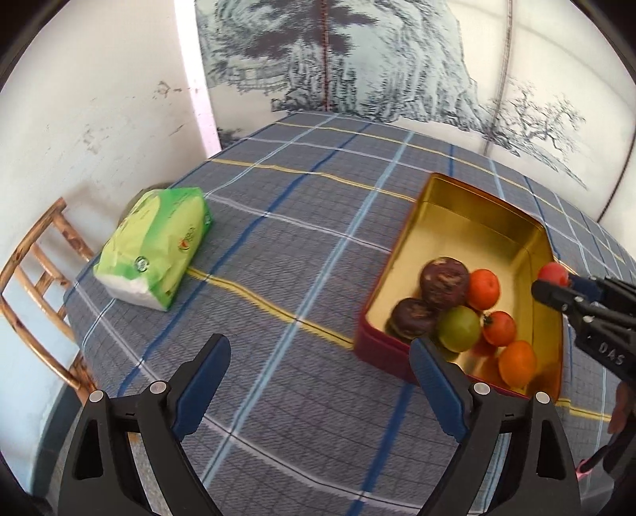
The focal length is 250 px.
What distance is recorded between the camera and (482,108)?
17.44 inches

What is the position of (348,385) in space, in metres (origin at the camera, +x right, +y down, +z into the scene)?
(0.022, 0.086, 0.165)

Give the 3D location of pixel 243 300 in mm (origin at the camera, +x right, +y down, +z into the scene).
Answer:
(-68, 28, 209)

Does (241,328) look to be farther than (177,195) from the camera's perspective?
No

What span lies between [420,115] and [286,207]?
1.792 ft

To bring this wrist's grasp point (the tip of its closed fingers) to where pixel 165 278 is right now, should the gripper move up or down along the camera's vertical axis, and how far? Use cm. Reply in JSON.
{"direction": "up", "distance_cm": 2.6}

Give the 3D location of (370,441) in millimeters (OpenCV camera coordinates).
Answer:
(36, 121, 137)

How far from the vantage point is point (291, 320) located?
200 mm

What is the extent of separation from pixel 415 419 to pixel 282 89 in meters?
0.86

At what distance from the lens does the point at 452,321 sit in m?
0.16

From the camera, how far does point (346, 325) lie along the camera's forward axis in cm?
19.7

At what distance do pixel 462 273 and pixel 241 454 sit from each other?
0.21m

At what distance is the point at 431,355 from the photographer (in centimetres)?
8.6

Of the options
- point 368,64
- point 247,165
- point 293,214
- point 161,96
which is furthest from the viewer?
point 161,96

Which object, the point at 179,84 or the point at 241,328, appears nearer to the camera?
the point at 241,328

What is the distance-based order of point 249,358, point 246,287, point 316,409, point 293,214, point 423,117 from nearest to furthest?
point 316,409 < point 249,358 < point 246,287 < point 293,214 < point 423,117

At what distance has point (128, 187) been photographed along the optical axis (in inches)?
25.76

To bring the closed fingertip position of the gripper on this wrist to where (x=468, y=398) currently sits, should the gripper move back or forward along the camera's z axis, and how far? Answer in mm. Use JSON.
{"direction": "back", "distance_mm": 70}

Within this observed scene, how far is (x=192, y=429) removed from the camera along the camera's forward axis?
0.06m

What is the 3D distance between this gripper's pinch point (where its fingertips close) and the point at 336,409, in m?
0.07

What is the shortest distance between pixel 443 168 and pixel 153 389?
1.572ft

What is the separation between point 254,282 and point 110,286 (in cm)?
15.5

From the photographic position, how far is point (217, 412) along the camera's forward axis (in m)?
0.15

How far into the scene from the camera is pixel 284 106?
0.68 metres

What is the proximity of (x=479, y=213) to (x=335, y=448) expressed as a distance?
0.31m

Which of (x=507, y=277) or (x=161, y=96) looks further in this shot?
(x=161, y=96)

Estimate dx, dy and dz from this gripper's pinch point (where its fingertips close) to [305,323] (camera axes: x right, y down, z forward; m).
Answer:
(-0.011, 0.011, 0.068)
